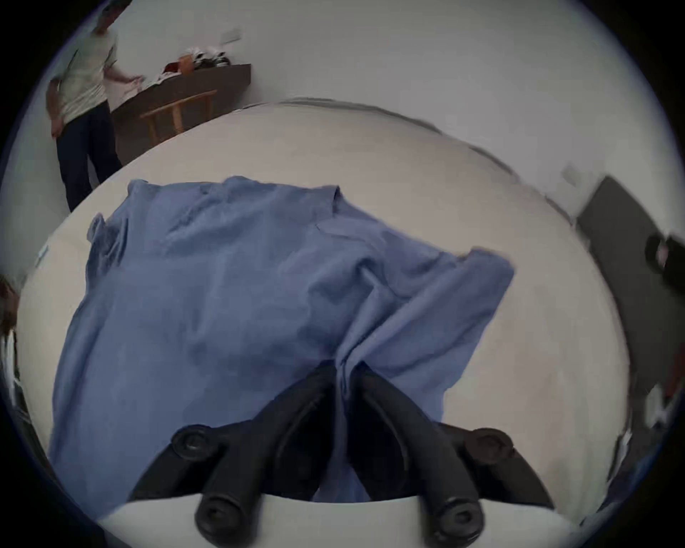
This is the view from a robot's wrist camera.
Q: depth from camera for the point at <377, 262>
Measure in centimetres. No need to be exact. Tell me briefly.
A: Roughly 16 centimeters.
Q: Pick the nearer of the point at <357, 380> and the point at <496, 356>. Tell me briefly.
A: The point at <357, 380>.
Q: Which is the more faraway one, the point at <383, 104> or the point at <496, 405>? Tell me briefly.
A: Farther: the point at <383, 104>
